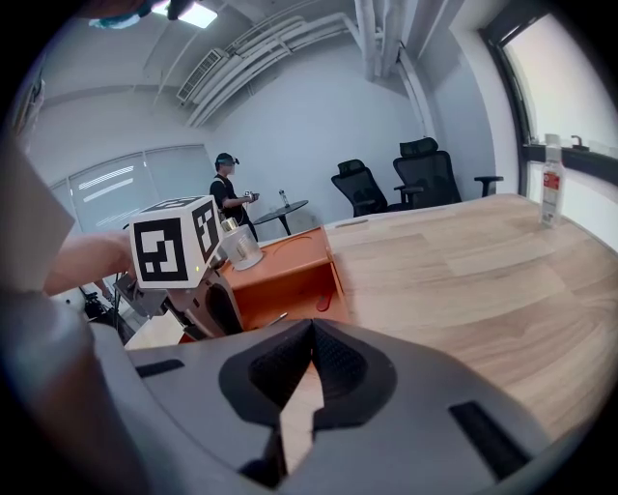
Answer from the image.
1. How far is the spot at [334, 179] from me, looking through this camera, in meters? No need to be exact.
1.5
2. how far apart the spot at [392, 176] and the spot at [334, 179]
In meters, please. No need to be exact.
0.8
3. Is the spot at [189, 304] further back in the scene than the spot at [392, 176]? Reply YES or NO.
NO.
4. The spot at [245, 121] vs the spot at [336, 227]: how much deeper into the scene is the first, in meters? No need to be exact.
1.2
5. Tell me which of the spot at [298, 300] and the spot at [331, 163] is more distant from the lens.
spot at [331, 163]
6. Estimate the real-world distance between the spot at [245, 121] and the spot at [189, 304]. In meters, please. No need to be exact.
2.7
